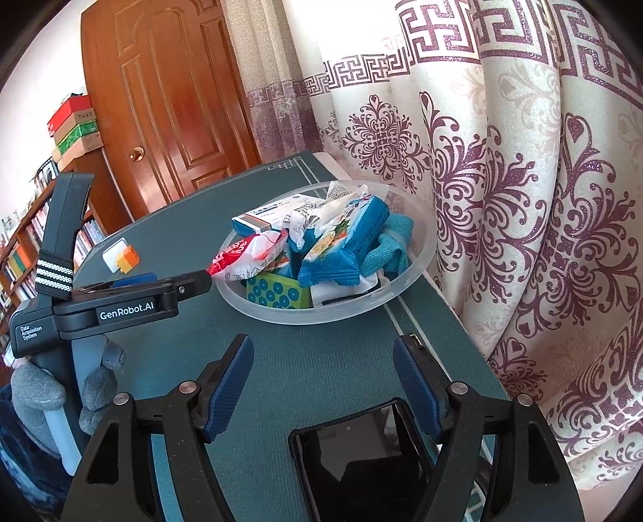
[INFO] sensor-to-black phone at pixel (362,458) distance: 11 cm
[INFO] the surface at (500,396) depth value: 12 cm
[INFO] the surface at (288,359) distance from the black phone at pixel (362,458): 9 cm
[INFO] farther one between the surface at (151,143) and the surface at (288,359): the surface at (151,143)
